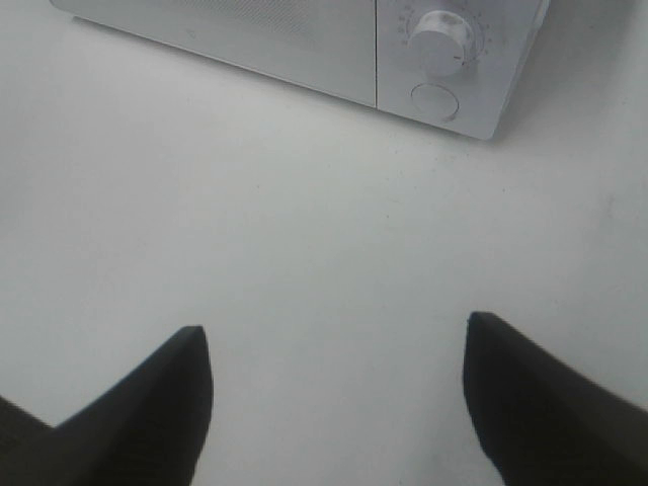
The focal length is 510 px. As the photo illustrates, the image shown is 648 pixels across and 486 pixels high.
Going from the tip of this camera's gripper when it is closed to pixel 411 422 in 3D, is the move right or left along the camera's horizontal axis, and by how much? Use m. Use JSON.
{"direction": "right", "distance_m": 0.054}

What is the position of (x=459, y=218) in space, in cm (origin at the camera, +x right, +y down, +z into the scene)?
(10.1, -0.5, 37.8)

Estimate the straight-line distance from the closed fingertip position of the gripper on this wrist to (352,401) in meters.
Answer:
0.22

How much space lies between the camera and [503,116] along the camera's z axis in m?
0.42

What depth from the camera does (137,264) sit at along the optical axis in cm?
38.1

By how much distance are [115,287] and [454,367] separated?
318 millimetres

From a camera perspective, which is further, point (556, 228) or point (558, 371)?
point (556, 228)

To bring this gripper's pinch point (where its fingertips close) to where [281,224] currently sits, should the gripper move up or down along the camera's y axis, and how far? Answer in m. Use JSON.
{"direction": "up", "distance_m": 0.032}

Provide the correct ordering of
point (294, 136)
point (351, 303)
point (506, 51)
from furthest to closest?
point (294, 136), point (351, 303), point (506, 51)

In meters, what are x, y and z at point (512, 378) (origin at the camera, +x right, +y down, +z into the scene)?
(0.036, 0.029, 0.096)

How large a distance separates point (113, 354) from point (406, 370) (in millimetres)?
200

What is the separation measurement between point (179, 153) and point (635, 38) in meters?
0.41

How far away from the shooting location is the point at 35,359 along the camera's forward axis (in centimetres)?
35.6

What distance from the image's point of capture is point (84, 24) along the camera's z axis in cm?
50.5

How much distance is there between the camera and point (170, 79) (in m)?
0.46

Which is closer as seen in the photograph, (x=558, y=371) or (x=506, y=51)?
(x=558, y=371)

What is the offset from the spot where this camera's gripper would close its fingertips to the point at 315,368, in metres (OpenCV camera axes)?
(-0.006, 0.063, 0.215)

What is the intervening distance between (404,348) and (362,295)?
46 mm

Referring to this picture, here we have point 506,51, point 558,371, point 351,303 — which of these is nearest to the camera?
point 558,371

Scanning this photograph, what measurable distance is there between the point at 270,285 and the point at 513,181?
0.20 m

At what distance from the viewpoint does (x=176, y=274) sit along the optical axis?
37.4cm

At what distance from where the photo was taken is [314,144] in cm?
41.6

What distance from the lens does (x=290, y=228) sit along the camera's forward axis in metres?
0.38

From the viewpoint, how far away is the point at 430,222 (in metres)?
0.38

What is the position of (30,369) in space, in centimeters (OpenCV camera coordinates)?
(-20.3, 10.0, 35.4)

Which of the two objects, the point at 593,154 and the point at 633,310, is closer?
the point at 633,310

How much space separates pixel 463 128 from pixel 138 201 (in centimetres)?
26.0
